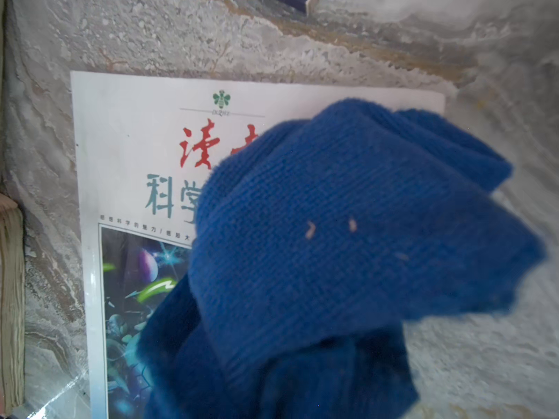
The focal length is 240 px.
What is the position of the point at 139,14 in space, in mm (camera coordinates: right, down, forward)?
(-79, -102, 125)

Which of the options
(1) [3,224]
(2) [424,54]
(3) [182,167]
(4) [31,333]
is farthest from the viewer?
(4) [31,333]

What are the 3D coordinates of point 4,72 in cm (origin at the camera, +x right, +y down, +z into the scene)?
(-19.4, -9.0, 15.1)

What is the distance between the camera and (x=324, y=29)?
109 mm

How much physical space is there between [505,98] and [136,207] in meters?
0.19

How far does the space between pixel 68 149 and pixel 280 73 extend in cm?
15.2

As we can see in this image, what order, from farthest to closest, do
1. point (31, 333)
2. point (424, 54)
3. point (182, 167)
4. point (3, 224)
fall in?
point (31, 333) → point (3, 224) → point (182, 167) → point (424, 54)

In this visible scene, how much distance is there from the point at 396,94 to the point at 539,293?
0.332ft

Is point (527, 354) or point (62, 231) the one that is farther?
point (62, 231)

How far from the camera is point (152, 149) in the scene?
0.450 ft

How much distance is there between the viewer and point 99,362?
0.18 m

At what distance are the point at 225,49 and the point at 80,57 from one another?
0.325 ft

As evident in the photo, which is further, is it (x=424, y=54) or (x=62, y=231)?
(x=62, y=231)

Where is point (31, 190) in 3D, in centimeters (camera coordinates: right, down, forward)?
(-18.8, -1.4, 16.5)

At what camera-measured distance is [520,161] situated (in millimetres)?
103

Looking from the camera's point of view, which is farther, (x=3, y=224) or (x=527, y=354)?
(x=3, y=224)

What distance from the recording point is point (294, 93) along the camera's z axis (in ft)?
0.38

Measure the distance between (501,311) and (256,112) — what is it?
0.14 metres

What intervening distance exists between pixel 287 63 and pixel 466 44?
7.3 centimetres

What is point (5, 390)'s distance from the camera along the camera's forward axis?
19.7 cm

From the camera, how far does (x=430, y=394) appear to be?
0.13 metres

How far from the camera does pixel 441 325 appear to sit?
0.12 meters

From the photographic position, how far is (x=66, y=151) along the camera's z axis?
5.98 inches
